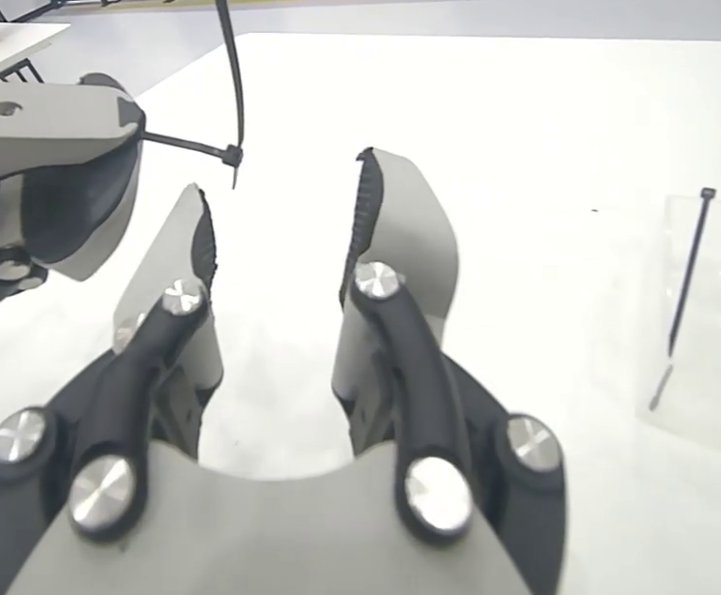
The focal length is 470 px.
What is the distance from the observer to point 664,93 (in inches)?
12.78

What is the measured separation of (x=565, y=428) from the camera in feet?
0.704

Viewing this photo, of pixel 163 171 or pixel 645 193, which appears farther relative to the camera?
pixel 163 171

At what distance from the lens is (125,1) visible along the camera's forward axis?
3316 mm

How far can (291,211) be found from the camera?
32.7 cm

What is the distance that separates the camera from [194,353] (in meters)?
0.086

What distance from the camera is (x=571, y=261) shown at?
262 mm

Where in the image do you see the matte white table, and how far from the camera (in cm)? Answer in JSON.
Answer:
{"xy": [531, 115], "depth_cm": 34.0}

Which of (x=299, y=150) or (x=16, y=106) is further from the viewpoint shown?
(x=299, y=150)

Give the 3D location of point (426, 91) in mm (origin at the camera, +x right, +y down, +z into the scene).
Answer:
(65, -193, 390)

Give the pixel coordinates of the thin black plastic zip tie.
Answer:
[233, 155]

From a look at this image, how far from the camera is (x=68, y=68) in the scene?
2530mm

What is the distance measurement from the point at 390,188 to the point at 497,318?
0.518 ft

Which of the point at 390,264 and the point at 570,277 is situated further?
the point at 570,277

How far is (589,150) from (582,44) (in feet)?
0.481

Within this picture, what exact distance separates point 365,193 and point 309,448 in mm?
147

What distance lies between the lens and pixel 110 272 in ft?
1.042

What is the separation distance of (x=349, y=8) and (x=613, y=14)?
1227mm

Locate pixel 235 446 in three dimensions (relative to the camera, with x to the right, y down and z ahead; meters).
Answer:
(-0.062, 0.070, 0.228)
